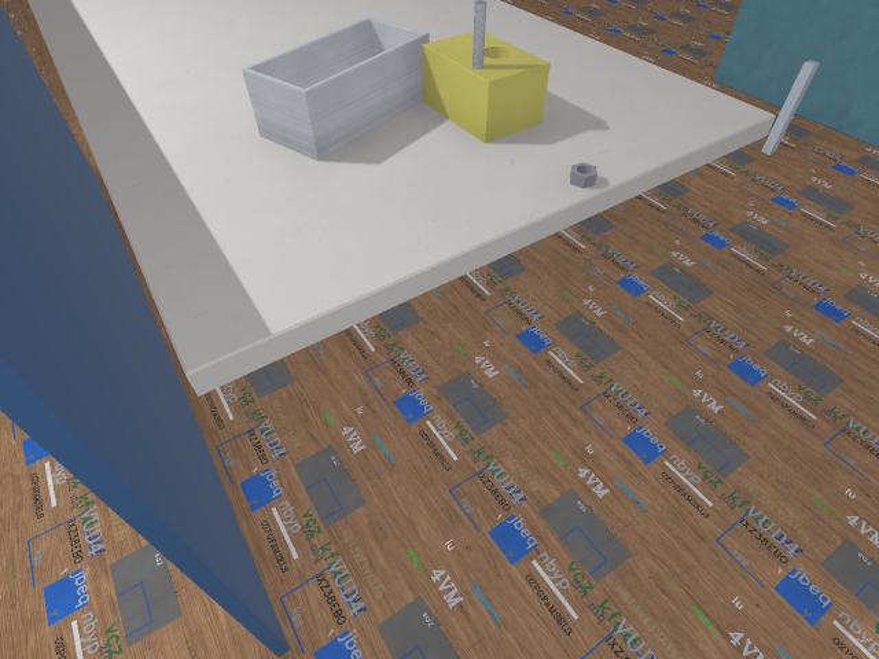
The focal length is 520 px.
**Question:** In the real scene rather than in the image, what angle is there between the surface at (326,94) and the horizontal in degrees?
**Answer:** About 90 degrees.

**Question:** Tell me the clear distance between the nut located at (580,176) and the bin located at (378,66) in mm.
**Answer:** About 244mm.

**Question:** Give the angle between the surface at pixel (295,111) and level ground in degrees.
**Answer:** About 90 degrees.

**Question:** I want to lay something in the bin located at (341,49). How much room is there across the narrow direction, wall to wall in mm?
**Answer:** About 90mm.

